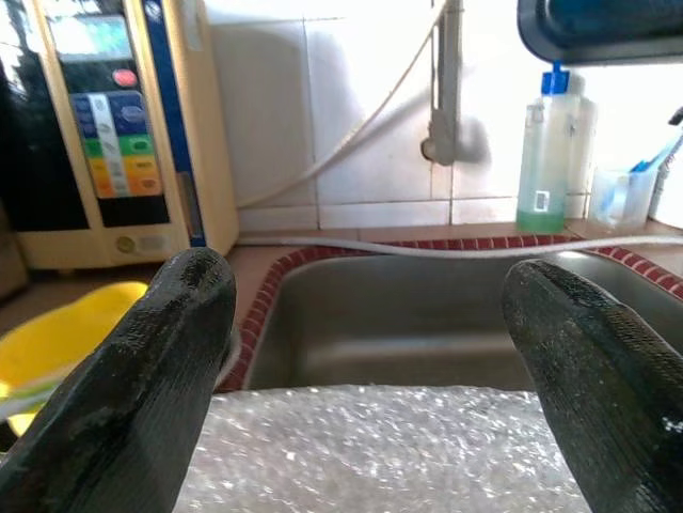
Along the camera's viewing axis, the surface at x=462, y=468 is 7in out.
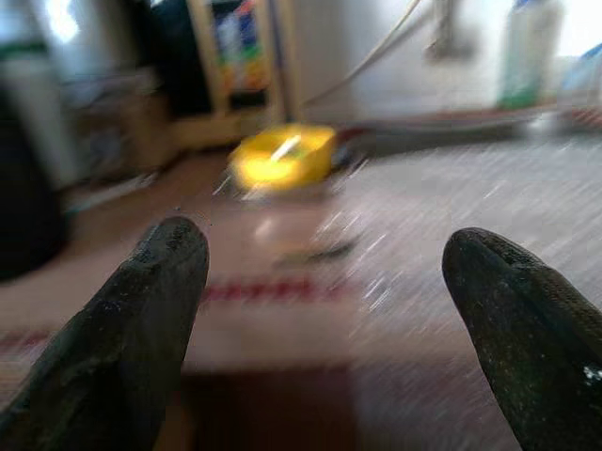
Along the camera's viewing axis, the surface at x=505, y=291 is 3in out.
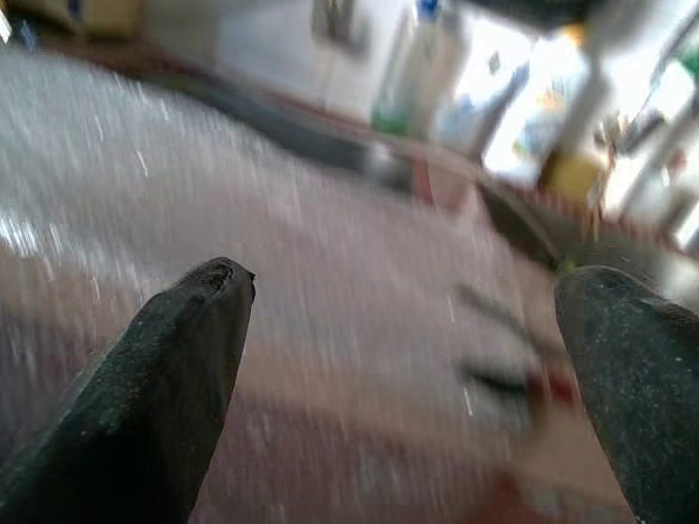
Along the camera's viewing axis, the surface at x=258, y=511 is 13in out.
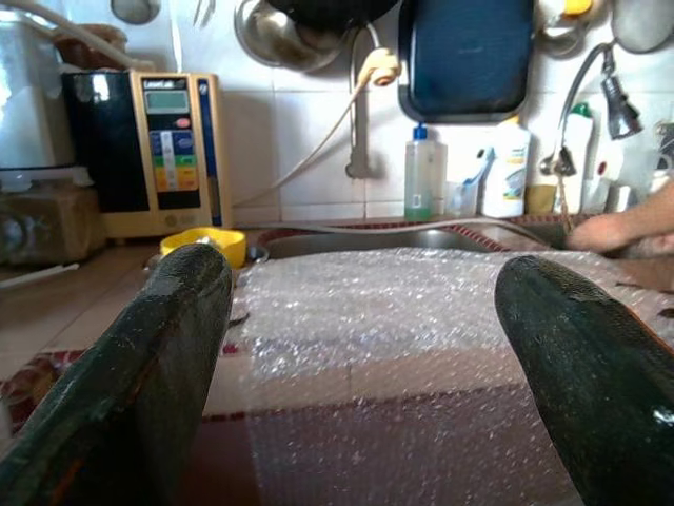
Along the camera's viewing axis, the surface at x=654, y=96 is 39in out.
